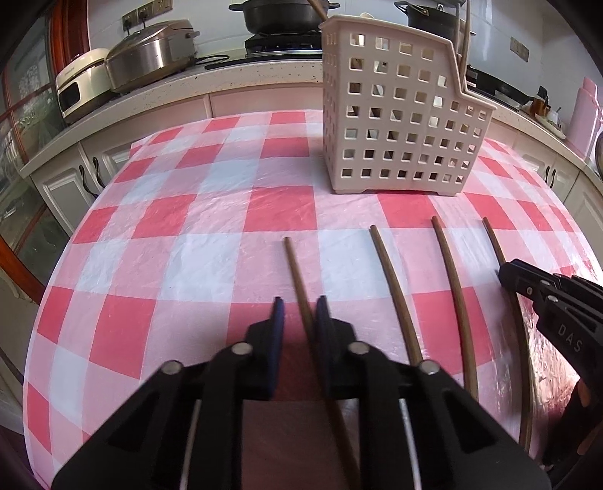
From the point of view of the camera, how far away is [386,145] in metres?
0.162

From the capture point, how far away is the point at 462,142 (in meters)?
0.152

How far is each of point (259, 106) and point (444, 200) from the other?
13.42 inches

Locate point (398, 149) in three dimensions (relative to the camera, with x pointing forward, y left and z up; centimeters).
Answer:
(16.4, -7.9, 8.0)

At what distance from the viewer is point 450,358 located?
10.6cm

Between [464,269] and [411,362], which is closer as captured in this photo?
[411,362]

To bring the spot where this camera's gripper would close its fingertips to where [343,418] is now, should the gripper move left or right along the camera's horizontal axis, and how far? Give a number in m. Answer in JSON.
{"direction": "right", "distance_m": 0.022}

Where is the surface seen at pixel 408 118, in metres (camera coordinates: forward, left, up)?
(0.142, -0.081, 0.098)

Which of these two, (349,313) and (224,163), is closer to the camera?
(349,313)

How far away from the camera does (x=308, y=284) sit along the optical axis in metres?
0.144

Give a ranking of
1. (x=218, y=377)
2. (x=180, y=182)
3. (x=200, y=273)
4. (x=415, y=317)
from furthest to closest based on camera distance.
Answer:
(x=180, y=182) → (x=200, y=273) → (x=415, y=317) → (x=218, y=377)

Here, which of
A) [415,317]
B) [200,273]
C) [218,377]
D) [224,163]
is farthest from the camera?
[224,163]

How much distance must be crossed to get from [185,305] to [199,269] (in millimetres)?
29

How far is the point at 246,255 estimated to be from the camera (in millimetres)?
159

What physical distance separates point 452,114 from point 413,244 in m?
0.113

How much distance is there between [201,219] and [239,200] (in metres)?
0.038

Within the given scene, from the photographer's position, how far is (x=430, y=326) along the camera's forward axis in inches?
4.76

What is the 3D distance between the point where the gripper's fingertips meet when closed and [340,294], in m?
0.026

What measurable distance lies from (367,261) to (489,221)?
157 mm

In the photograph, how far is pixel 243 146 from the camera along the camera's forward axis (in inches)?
10.73

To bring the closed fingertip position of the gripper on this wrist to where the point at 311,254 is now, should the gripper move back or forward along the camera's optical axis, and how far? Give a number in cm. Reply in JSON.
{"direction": "forward", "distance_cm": 2.8}

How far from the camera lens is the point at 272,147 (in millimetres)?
265

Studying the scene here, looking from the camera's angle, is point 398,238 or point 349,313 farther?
point 398,238

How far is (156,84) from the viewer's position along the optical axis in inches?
13.39

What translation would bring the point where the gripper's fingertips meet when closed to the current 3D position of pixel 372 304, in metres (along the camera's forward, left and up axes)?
(0.003, -0.043, 0.001)

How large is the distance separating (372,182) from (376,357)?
0.515 ft

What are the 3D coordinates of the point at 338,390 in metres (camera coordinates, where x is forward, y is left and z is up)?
(0.066, -0.012, -0.047)
